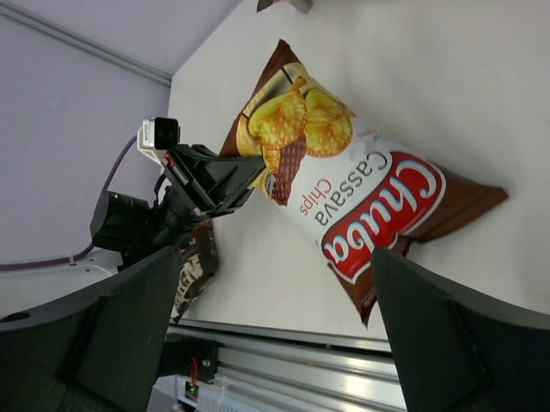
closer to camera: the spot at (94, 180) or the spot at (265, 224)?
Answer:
The spot at (265, 224)
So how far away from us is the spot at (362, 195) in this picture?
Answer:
29.4 centimeters
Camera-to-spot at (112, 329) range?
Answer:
8.9 centimeters
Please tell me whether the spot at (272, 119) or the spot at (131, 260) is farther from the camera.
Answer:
The spot at (131, 260)
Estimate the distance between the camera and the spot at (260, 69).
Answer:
64.1 centimeters
